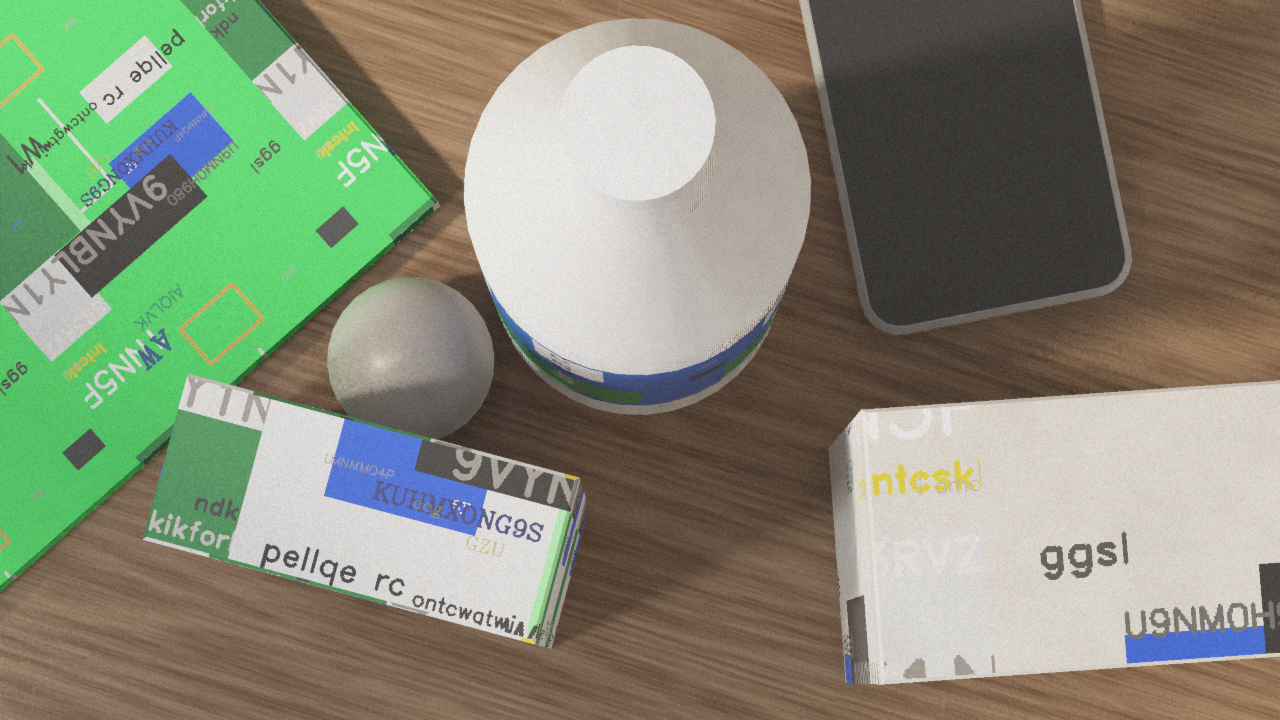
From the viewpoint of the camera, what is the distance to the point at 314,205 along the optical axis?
1112mm

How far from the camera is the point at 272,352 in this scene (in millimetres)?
1121

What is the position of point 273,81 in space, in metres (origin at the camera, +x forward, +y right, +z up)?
(1.115, -0.095, 0.072)

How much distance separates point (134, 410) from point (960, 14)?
0.238m

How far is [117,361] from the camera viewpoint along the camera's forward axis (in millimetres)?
1109

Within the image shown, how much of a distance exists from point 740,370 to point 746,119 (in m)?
0.209

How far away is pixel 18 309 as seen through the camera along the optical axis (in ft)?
3.642

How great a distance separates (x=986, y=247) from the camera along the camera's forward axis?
111.6cm

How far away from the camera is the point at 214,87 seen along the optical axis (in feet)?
3.656

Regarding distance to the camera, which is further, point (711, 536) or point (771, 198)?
point (711, 536)

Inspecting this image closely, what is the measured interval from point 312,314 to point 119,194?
59 millimetres

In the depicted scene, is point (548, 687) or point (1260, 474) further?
point (548, 687)

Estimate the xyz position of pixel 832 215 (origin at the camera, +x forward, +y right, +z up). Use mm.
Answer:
(1125, 50, 38)

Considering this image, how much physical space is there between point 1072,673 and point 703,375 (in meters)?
0.157

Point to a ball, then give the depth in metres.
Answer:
[411, 357], 1.079 metres

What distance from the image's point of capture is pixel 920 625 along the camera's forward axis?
951mm

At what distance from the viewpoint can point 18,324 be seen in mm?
1110

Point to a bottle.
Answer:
[637,212]

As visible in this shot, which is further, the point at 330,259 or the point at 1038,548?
the point at 330,259
